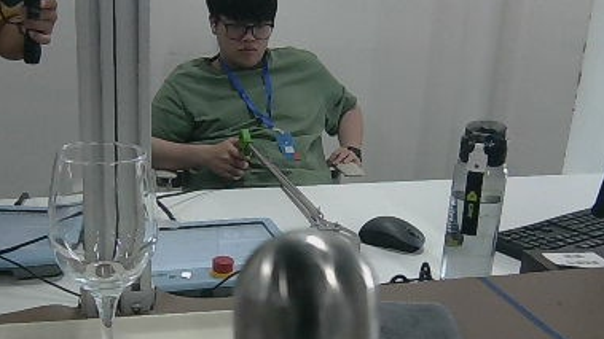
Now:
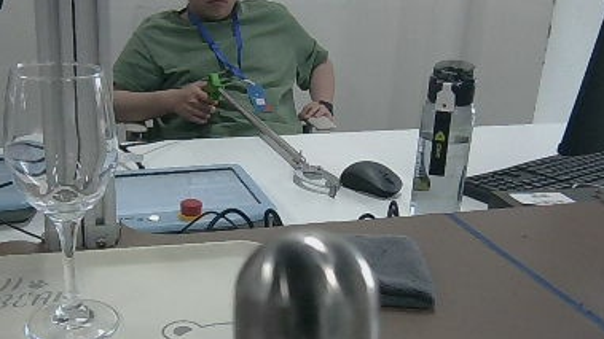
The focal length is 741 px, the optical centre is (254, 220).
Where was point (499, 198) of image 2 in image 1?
[532, 257]
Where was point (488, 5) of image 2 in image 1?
[517, 52]
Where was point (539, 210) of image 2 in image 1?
[574, 275]
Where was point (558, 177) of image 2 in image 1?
[591, 233]
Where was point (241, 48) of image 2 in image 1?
[271, 96]
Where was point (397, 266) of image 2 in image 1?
[431, 337]
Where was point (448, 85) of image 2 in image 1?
[480, 146]
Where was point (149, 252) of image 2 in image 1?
[183, 318]
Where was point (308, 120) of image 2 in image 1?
[336, 165]
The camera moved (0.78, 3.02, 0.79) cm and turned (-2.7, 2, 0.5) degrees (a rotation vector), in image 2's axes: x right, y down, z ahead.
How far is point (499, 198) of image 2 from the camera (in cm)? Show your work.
In image 1: (532, 257)
Lens distortion: small
Corrected for the turn = (532, 257) rotated by (2.7, -2, -0.5) degrees = (503, 220)
Disparity in y = 220 - 198 = 22 px
Pixels from centre = 220 - 220 = 0 px
Depth = (focal length * move down - pixels from centre * move ahead) / disparity = (741 * 3.02 - 0 * 0.79) / 22 = (2237.82 - 0) / 22 = 2237.82 / 22 = 101.7 cm
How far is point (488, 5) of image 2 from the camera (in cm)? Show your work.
In image 1: (517, 52)
Lens distortion: small
Corrected for the turn = (517, 52) rotated by (2.7, -2, -0.5) degrees = (490, 15)
Disparity in y = 15 - 5 = 10 px
Pixels from centre = 15 - 220 = -205 px
Depth = (focal length * move down - pixels from centre * move ahead) / disparity = (741 * 3.02 - (-205) * 0.79) / 10 = (2237.82 - (-161.95)) / 10 = 2399.77 / 10 = 240.0 cm
